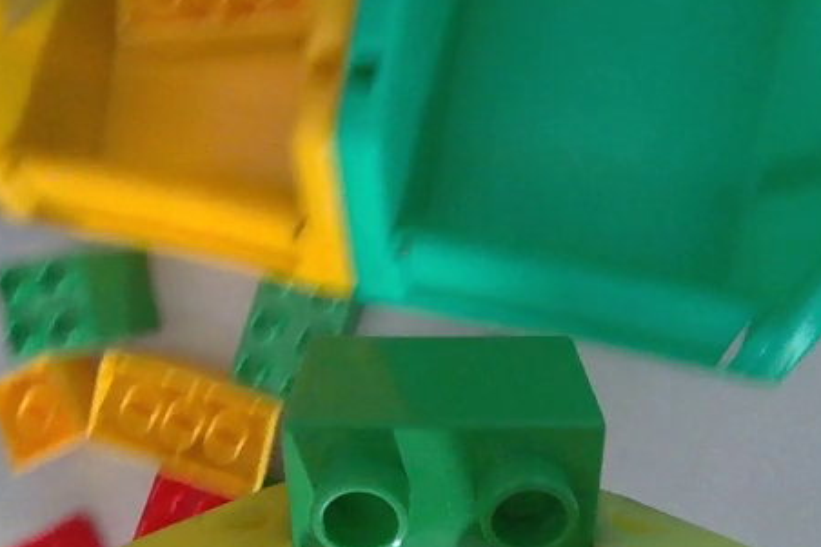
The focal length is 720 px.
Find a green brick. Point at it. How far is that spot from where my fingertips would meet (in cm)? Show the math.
Where the fingertips would meet: pixel (444, 524), depth: about 9.4 cm
Green brick: pixel (444, 458), depth: about 6.9 cm
Forward = object depth - fingertip depth = 6.9 - 9.4 = -2.5 cm
Right of the fingertips: about 0.0 cm
Down from the fingertips: about -1.5 cm
Distance = sqrt(forward^2 + right^2 + down^2) = sqrt((-2.5)^2 + 0.0^2 + (-1.5)^2) = 2.9 cm
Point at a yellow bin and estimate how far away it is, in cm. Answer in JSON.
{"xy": [117, 22], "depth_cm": 24.7}
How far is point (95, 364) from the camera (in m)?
0.252
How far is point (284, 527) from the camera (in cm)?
7.8
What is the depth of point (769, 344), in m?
0.178
